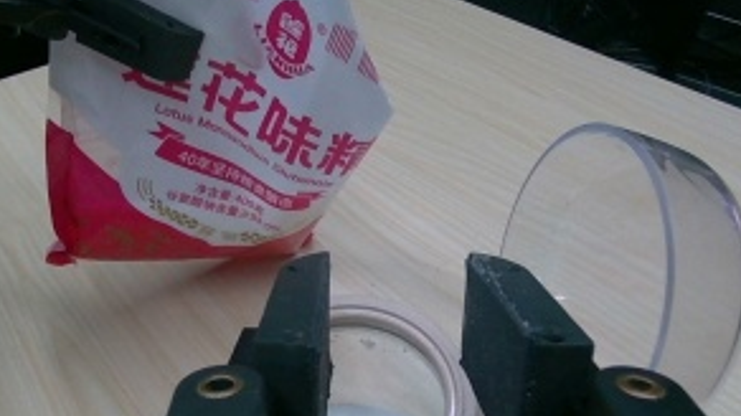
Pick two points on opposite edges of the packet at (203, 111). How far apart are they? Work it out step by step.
Real size ≈ 13.9 cm
Edge pixels: (52, 111), (389, 111)
Size in pixels = 389 - 52 = 337 px
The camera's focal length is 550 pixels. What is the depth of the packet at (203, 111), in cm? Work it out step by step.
Distance = focal length · real size / size in pixels = 550 · 13.9 / 337 = 22.7 cm
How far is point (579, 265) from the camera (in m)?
0.16
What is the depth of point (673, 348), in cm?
9.8
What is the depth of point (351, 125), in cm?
23.2
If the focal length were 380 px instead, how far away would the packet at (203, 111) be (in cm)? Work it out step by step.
Distance = focal length · real size / size in pixels = 380 · 13.9 / 337 = 15.7 cm
